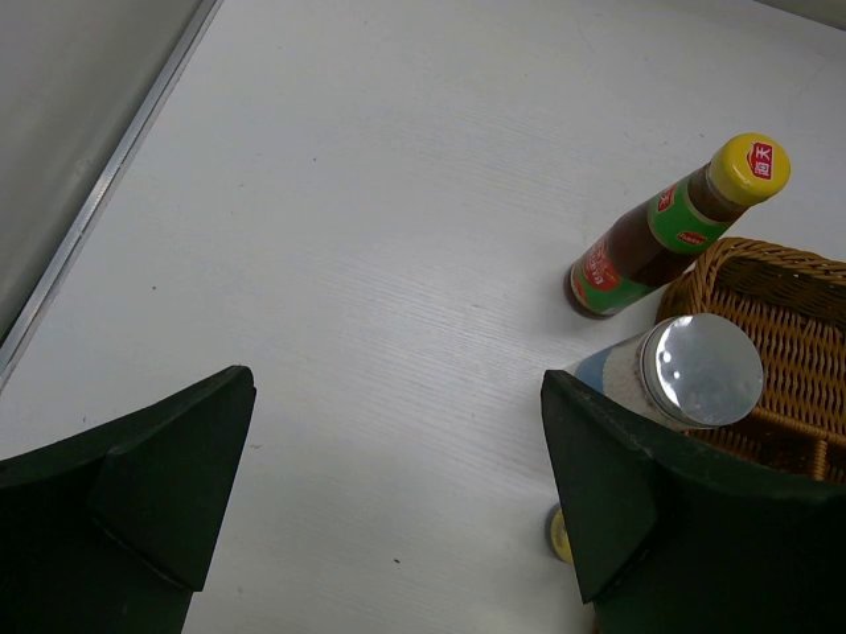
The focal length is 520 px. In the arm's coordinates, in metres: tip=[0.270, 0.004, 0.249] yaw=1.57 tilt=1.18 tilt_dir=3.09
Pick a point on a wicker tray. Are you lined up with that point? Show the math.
Wicker tray: pixel (783, 293)
Spot straight below the gripper: (371, 439)
Error right in the image ≈ 0.318 m
Error up in the image ≈ 0.111 m
Image right, in the arm's axes = (cos(yaw), sin(yaw)) = (cos(1.57), sin(1.57)) = (0.001, 1.000)
Image up, in the arm's axes = (-sin(yaw), cos(yaw)) = (-1.000, 0.001)
Move = error right · image right + error up · image up = 0.318 · (0.001, 1.000) + 0.111 · (-1.000, 0.001) = (-0.111, 0.318) m
Goal = tip + move = (0.270, 0.004) + (-0.111, 0.318) = (0.159, 0.322) m
Distance to move = √((-0.111)² + 0.318²) = 0.337 m
Lined up (within 0.02 m)? 0.337 ≥ 0.02, so no
